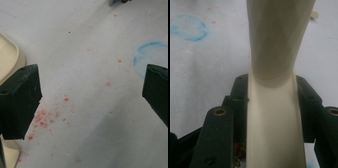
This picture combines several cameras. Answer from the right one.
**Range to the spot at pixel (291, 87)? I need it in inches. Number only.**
4

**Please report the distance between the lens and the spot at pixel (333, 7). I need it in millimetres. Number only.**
356

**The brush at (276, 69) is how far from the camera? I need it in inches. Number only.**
3

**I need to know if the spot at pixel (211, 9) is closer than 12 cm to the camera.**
no

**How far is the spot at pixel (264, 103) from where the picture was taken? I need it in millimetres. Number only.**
86

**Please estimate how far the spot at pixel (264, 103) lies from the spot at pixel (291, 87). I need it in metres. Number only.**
0.02

